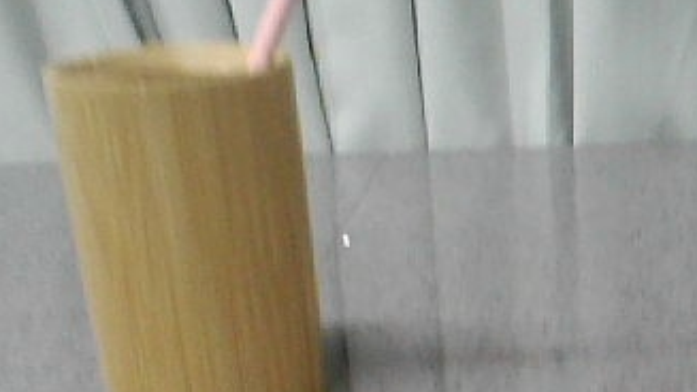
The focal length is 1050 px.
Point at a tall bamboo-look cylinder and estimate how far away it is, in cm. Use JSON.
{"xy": [180, 141], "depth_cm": 33.2}
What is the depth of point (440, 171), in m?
0.730
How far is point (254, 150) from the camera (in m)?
0.344
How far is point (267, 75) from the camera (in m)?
0.343
